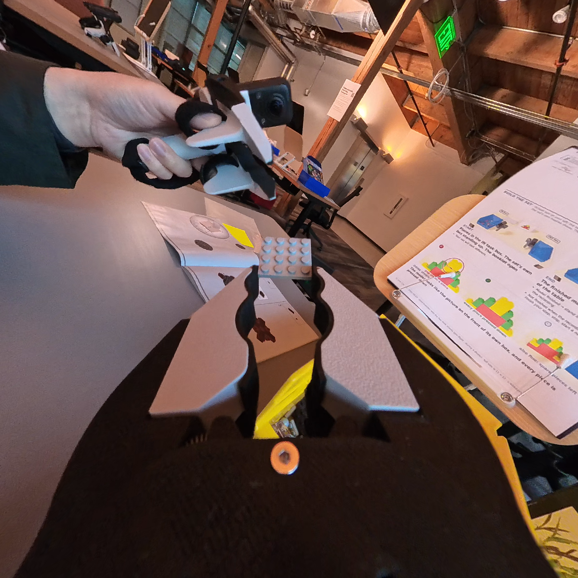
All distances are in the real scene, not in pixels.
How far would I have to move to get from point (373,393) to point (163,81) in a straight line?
6.672 meters
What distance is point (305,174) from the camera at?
2.348 meters
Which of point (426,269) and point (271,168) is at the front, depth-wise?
Point (426,269)
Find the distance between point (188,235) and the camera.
0.464 meters
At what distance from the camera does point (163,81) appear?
4.731 meters
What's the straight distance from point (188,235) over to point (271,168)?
2.468 meters
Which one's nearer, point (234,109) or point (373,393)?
Point (373,393)
